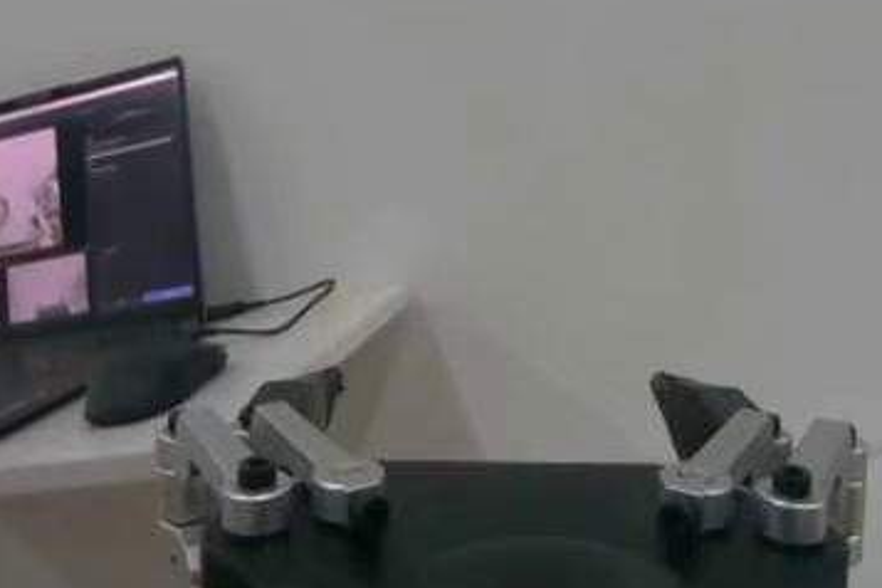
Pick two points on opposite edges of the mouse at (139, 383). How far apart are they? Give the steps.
Real size ≈ 8.7 cm
Opposite edges: (87, 396), (224, 362)
Size in the image = sqrt((224 - 87)^2 + (396 - 362)^2) = 141 px
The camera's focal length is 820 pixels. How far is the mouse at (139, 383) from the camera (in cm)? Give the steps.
Depth = focal length * real size / size in the image = 820 * 8.7 / 141 = 50.6 cm
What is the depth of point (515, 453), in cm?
74.6
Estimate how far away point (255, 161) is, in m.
0.77
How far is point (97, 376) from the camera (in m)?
0.50
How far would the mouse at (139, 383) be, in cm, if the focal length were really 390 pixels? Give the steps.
Depth = focal length * real size / size in the image = 390 * 8.7 / 141 = 24.1 cm
